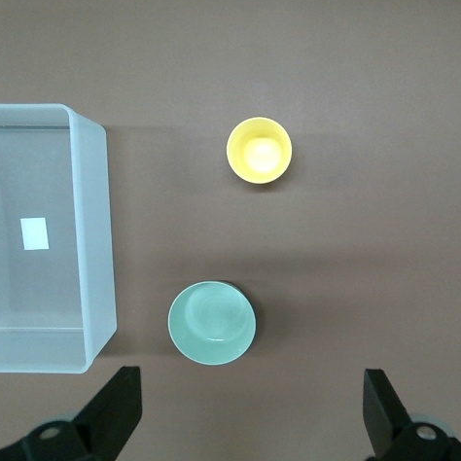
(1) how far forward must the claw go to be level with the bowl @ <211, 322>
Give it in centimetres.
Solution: 38.2 centimetres
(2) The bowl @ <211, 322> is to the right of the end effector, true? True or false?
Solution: false
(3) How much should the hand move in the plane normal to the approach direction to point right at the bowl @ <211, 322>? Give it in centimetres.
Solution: 8.9 centimetres left and 10.5 centimetres down
